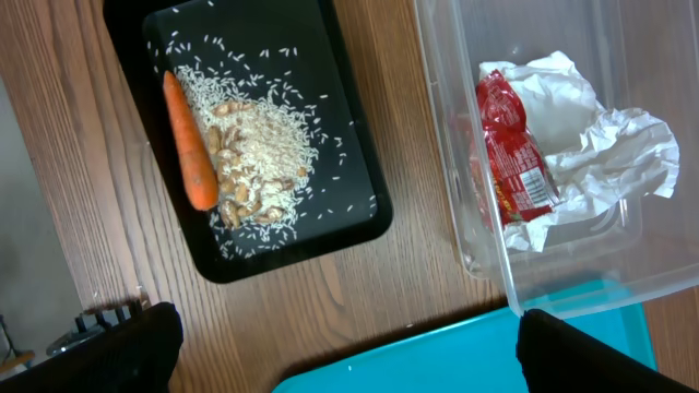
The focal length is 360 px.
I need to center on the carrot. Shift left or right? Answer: left
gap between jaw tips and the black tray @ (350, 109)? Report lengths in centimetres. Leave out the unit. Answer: 27.7
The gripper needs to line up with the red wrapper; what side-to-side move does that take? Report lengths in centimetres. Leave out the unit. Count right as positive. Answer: 14.5
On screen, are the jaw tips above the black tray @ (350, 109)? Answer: no
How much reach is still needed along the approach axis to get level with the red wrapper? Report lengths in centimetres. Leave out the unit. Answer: 22.5
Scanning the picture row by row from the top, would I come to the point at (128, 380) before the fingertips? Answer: no
